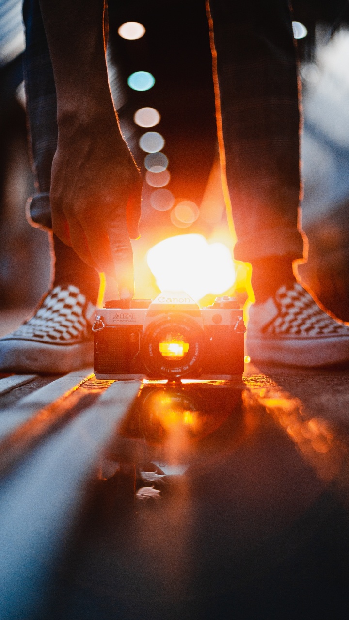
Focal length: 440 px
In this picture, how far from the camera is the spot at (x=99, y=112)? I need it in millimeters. 380 millimeters.
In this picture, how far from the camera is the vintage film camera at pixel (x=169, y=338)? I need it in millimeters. 405 millimeters.
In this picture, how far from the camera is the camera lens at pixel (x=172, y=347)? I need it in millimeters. 408 millimeters.
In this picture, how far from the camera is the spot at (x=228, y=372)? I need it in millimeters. 414 millimeters.
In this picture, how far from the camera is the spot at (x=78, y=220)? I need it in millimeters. 378 millimeters.
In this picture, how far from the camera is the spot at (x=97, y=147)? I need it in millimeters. 374 millimeters.
